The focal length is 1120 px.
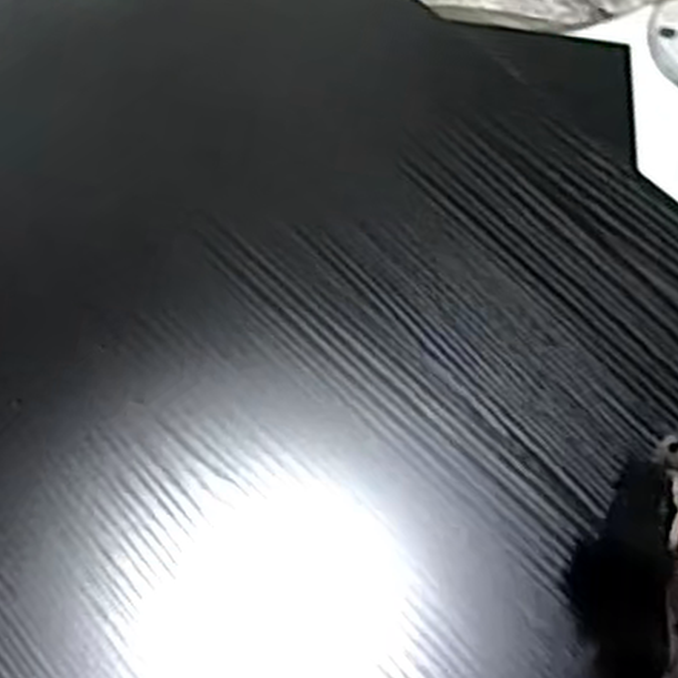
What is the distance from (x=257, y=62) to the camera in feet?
1.770

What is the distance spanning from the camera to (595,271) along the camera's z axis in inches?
20.71

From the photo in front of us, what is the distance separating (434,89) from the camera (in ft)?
1.836

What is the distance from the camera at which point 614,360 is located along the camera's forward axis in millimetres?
507

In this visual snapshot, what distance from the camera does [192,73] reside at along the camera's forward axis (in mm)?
531

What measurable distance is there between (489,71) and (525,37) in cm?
3.4

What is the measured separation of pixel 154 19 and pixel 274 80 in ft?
0.219

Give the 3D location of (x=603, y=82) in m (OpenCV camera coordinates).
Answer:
(0.138, -0.135, 0.587)

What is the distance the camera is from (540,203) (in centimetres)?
53.9

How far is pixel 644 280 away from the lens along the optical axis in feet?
1.729

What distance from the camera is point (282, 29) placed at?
0.546m

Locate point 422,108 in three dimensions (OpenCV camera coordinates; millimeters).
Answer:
(41, -115, 552)

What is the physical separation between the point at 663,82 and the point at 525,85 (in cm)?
9.5

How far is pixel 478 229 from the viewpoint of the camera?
0.526 m

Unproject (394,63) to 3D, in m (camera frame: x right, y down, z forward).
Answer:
(0.028, -0.140, 0.558)
